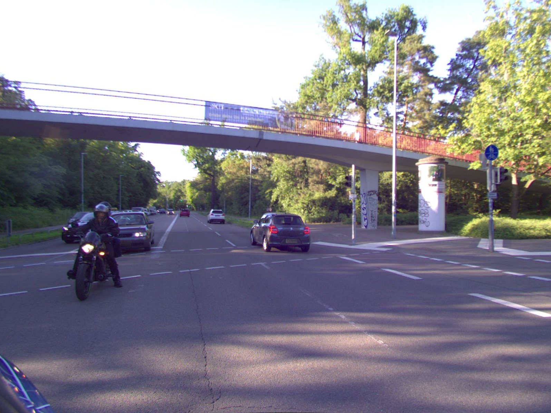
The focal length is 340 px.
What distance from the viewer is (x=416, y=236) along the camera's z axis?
1695cm

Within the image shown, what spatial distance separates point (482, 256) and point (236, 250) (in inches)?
332

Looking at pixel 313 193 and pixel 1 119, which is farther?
pixel 313 193

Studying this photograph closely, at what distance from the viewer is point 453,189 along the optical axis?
92.7ft

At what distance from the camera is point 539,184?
26026 mm

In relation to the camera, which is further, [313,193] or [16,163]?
[313,193]

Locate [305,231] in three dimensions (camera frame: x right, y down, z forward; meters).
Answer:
(1.00, 0.80, 11.40)

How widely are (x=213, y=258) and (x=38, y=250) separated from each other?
26.4ft

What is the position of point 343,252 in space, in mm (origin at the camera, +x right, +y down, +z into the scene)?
(2521, 1634, 12605)

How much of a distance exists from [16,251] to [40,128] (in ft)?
21.5

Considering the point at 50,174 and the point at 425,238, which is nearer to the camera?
the point at 425,238

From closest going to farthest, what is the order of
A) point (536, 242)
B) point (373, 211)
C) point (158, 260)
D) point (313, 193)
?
point (158, 260)
point (536, 242)
point (373, 211)
point (313, 193)

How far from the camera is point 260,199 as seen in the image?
48.6 metres

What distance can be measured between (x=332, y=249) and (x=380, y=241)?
10.9ft

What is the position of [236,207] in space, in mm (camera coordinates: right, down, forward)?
(-6371, 216, 56870)

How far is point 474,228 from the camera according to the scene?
17.3 meters

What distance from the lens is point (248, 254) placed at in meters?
11.3

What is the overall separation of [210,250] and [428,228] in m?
12.1

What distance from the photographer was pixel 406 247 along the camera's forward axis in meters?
13.7

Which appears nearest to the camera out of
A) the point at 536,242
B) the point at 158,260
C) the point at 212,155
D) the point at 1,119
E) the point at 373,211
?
the point at 158,260

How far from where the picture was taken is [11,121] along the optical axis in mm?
16068

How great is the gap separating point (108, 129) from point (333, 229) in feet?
44.8

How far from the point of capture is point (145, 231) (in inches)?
475
